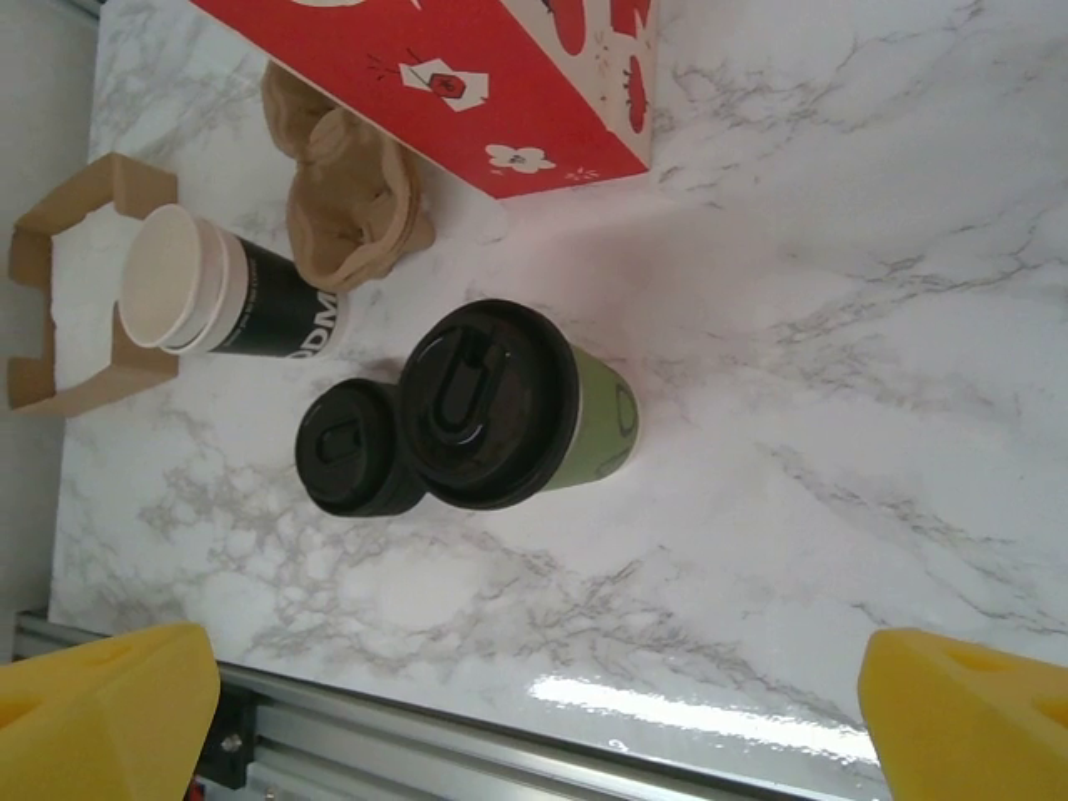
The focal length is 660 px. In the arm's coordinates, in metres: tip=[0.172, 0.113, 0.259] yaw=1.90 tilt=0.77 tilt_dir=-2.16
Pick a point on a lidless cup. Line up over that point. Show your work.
Lidless cup: at (217, 297)
Spot straight below the gripper: (815, 554)
Error right in the image: about -0.303 m
Error up in the image: about 0.145 m
Image right, in the arm's axes = (cos(yaw), sin(yaw)) = (cos(1.90), sin(1.90)) = (-0.323, 0.946)
Image up, in the arm's axes = (-sin(yaw), cos(yaw)) = (-0.946, -0.323)
Move = error right * image right + error up * image up = -0.303 * (-0.323, 0.946) + 0.145 * (-0.946, -0.323) = (-0.039, -0.333) m
Goal = tip + move = (0.172, 0.113) + (-0.039, -0.333) = (0.133, -0.220) m
Distance to move = sqrt((-0.039)^2 + (-0.333)^2) = 0.335 m
Lined up before moving (within 0.02 m)? 0.335 >= 0.02, so no
